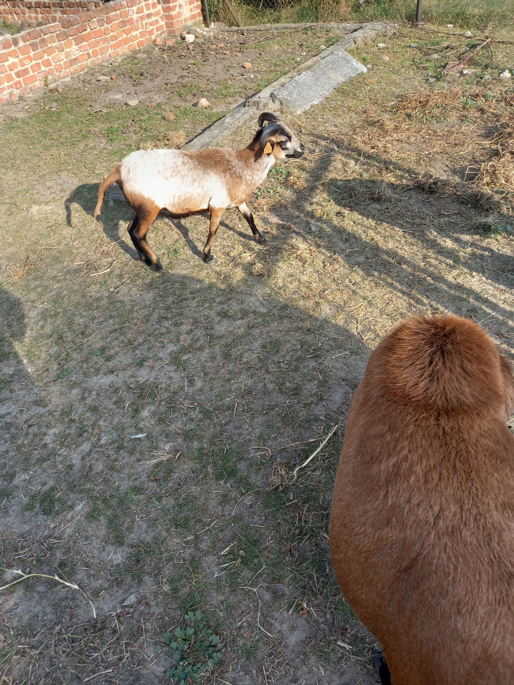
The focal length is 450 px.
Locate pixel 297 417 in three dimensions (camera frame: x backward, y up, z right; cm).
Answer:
(-324, -54, 29)

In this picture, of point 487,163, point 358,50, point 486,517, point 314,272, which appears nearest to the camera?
point 486,517

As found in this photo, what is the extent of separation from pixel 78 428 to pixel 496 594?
2.80 m

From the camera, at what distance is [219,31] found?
10969 mm

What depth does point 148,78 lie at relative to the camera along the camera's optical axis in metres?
8.83

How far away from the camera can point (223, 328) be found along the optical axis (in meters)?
3.92

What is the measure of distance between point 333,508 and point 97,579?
1.50m

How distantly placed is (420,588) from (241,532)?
1394 mm

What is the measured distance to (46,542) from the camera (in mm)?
2707

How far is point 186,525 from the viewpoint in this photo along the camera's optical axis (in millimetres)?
2721

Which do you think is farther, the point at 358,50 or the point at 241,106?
the point at 358,50

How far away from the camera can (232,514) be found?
2.76 m

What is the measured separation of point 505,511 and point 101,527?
2232mm

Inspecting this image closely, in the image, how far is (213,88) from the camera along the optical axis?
8.23 metres

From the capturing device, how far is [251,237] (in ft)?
16.4

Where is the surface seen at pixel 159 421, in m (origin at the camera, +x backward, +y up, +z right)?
(-3.30, -0.58, -0.71)

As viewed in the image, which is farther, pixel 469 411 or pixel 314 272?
pixel 314 272

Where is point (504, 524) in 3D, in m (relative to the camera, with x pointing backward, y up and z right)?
(-1.50, -0.61, 0.82)

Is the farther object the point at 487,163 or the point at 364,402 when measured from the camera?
the point at 487,163

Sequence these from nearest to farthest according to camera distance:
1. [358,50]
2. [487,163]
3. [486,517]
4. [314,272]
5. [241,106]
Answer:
1. [486,517]
2. [314,272]
3. [487,163]
4. [241,106]
5. [358,50]

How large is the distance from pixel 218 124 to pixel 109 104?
261 cm

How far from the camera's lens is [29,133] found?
23.9 ft

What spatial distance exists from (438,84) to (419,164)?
3131 millimetres
